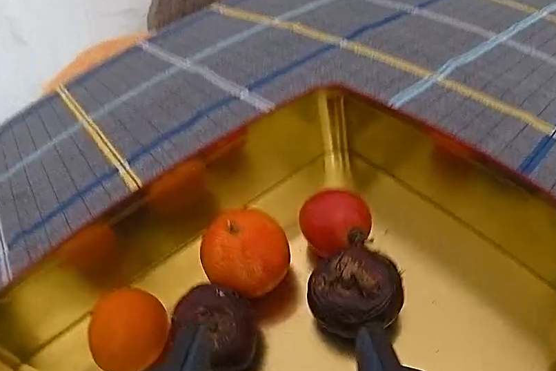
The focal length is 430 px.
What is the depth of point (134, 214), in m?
0.189
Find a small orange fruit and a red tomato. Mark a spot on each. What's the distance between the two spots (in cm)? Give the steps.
Small orange fruit: pixel (129, 327), depth ≈ 16.1 cm
Red tomato: pixel (332, 214), depth ≈ 18.5 cm
Gap in the image plane ≈ 9.6 cm
Depth gap = 18.5 − 16.1 = 2.4 cm
Straight-line distance = √(gap in the image plane² + depth gap²) = √(9.6² + 2.4²) = 9.9 cm
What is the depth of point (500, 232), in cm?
17.5
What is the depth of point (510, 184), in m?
0.153
